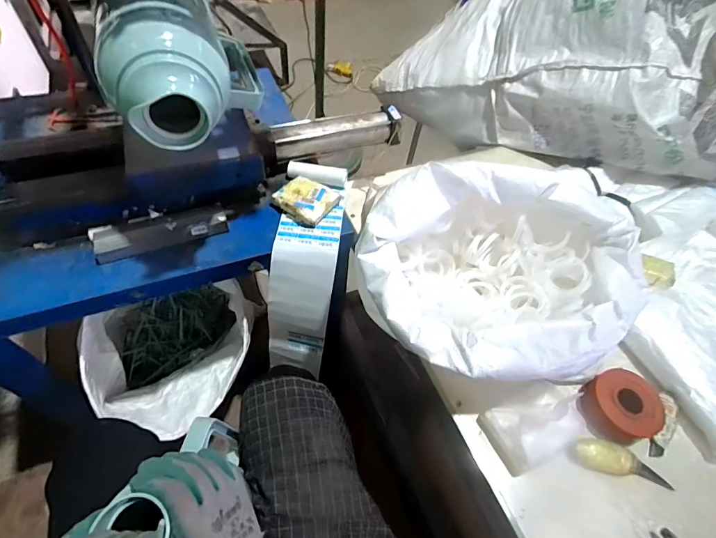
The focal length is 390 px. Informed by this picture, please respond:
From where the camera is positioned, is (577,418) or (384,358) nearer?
(577,418)

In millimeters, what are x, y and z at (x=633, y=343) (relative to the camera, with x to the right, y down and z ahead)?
(480, 129, 688)

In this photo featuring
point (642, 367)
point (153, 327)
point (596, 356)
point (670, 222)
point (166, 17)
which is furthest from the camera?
point (153, 327)

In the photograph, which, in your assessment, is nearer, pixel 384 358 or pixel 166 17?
pixel 166 17

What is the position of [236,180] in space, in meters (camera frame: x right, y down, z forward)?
(-0.204, -0.149, 0.665)

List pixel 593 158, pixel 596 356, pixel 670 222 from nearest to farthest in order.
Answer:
1. pixel 596 356
2. pixel 670 222
3. pixel 593 158

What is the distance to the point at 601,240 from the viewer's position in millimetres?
599

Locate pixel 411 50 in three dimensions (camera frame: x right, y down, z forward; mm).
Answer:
(159, -648, 1171)

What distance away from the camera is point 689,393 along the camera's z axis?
1.964ft

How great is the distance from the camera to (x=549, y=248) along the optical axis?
61.8cm

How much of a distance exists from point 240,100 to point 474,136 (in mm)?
713

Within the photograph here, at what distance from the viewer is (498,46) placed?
40.04 inches

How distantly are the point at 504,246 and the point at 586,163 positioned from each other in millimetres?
456

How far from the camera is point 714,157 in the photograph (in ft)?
2.739

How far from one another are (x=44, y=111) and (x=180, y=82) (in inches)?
24.68

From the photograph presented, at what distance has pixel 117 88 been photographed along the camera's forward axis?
42.7 cm

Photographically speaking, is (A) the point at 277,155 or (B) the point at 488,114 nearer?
(A) the point at 277,155

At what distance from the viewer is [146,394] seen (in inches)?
35.96

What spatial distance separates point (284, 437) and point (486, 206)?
1.440ft

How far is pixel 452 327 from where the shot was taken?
528 mm

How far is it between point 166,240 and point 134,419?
0.427m

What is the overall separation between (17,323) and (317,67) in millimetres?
1352

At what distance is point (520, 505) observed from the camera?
1.744 ft
